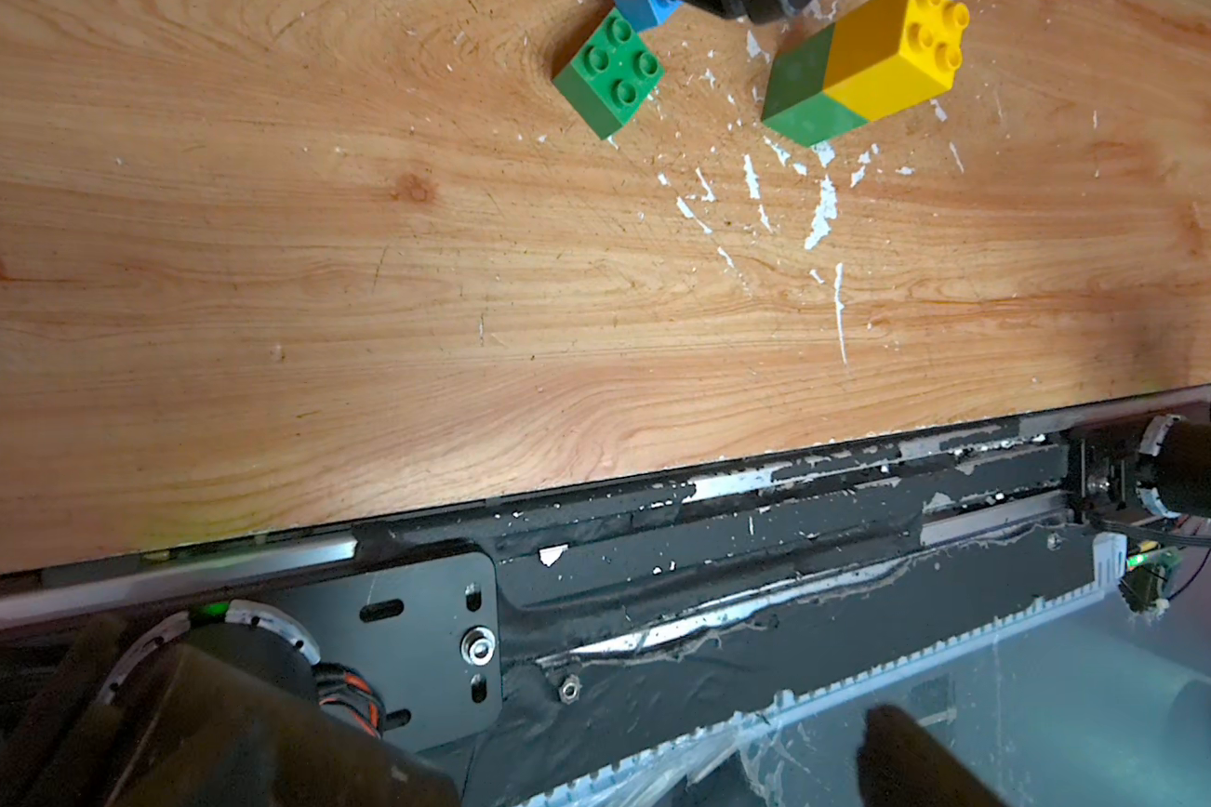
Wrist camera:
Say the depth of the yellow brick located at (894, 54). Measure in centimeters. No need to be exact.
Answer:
approx. 24 cm
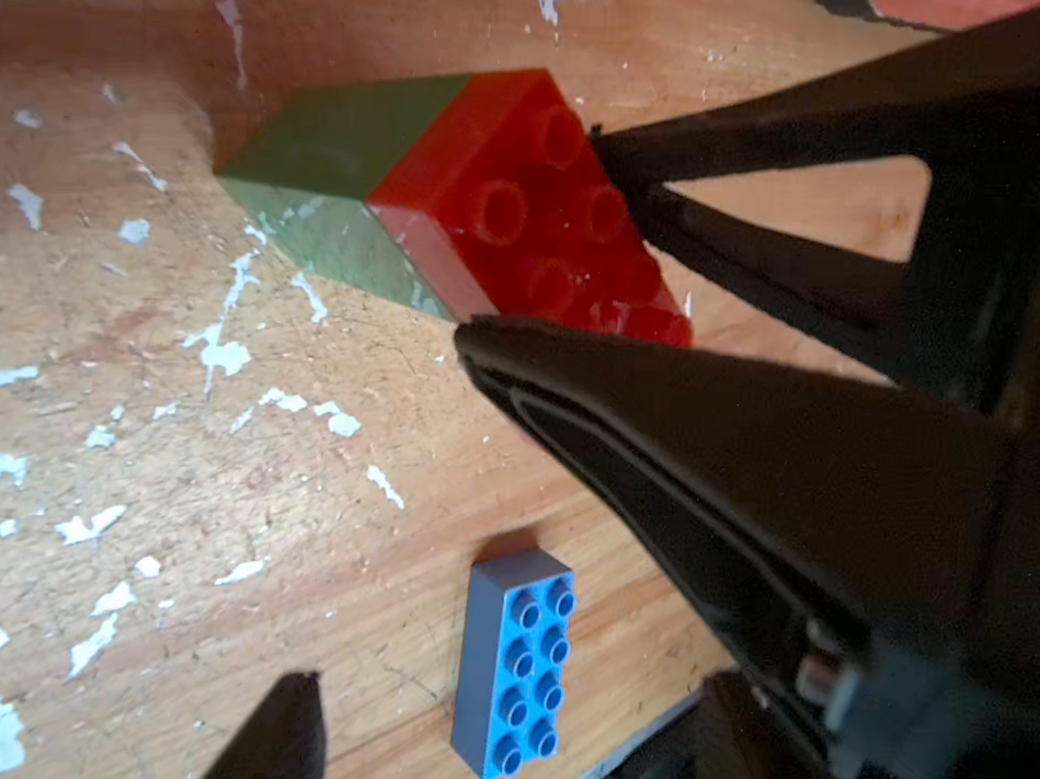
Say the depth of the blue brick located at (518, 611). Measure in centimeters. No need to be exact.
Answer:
approx. 24 cm
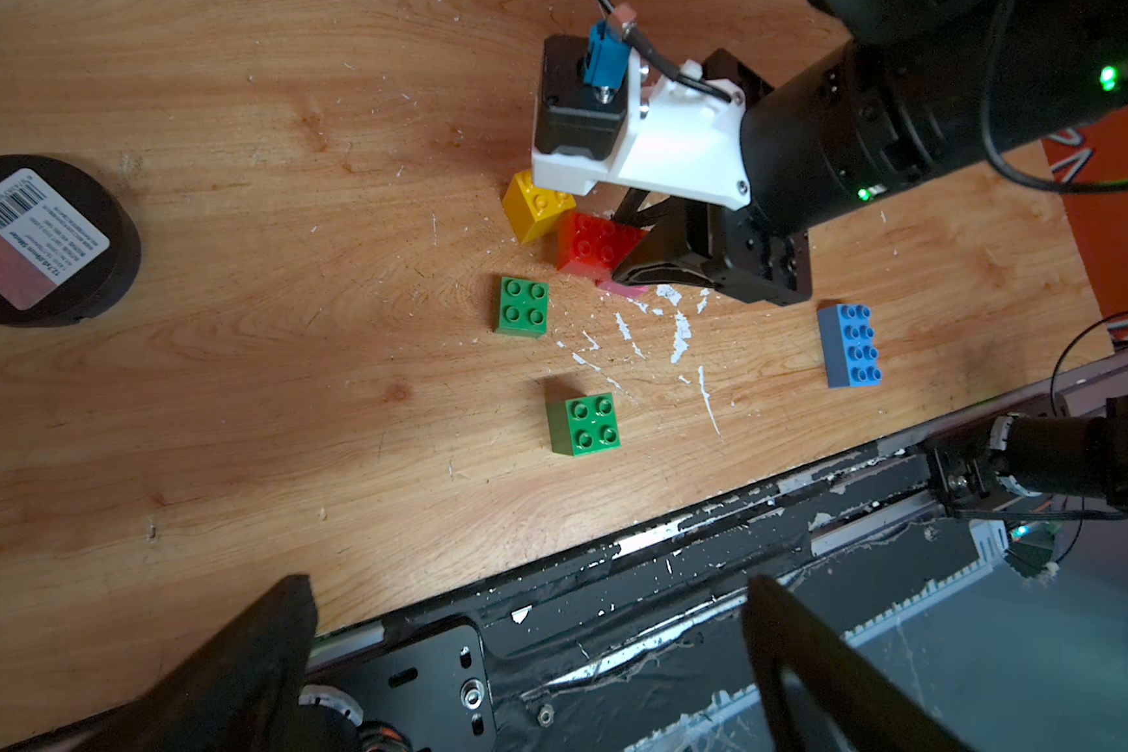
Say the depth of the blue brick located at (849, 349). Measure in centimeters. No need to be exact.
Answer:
approx. 35 cm
